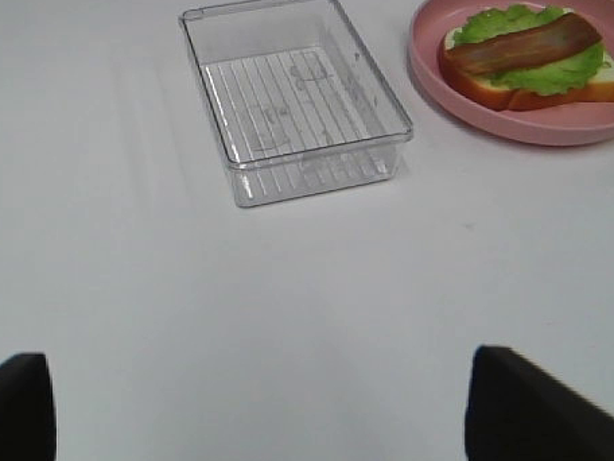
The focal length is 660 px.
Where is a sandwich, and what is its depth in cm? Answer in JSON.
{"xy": [520, 58], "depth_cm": 53.7}
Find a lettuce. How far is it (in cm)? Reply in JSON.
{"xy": [559, 76], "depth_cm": 52.9}
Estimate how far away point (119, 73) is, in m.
0.57
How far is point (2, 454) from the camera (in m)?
0.10
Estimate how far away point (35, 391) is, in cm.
11.0
